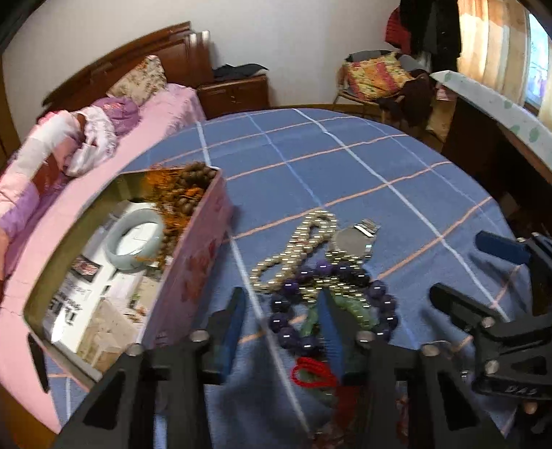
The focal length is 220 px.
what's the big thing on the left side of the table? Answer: an open box with jewelry in it
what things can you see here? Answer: box, beaded necklaces, table, bed, chair, black gripper
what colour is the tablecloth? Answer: blue with pale and tan stripes
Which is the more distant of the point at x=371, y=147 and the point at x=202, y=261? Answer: The point at x=371, y=147.
